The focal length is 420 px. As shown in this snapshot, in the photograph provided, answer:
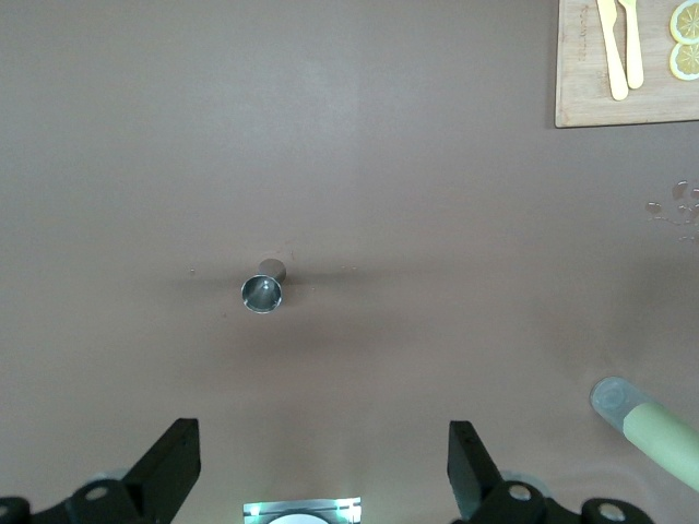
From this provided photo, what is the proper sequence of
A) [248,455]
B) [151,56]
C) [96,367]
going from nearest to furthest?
[151,56] < [96,367] < [248,455]

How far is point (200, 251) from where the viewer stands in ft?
1.968

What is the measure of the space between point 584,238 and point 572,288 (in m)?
0.081

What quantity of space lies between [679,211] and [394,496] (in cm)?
65.1

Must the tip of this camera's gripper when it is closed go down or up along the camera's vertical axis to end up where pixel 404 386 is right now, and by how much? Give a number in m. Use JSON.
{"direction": "down", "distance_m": 0.131}

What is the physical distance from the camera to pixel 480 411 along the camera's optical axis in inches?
27.47

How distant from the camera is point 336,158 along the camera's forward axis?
0.589 metres

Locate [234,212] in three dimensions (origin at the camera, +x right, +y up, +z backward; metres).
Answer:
(-0.166, 0.076, -0.592)

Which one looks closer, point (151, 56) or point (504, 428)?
point (151, 56)

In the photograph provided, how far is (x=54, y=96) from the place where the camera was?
1.766ft

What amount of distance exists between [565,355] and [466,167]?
351mm

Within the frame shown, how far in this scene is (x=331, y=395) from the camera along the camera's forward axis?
668 mm

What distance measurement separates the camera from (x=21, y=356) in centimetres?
60.8

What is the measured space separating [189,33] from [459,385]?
64.0 centimetres

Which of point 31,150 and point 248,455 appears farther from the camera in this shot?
point 248,455

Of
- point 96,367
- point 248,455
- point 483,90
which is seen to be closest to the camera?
point 483,90

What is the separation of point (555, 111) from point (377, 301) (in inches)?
14.71

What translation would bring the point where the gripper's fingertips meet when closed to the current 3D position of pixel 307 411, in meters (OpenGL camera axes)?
(-0.062, -0.167, -0.506)

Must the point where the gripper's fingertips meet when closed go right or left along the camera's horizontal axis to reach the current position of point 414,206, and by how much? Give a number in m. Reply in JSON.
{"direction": "right", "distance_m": 0.099}

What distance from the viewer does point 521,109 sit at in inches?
23.40

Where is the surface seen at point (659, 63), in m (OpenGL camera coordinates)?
(0.420, 0.278, -0.576)

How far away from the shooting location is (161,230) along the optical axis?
588mm

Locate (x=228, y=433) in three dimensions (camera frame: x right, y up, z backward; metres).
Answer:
(-0.197, -0.265, -0.666)

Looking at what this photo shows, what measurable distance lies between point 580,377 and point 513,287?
205 mm

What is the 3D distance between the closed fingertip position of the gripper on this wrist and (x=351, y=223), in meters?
0.463

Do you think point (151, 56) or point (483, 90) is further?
point (483, 90)

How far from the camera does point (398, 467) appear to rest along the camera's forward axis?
27.86 inches
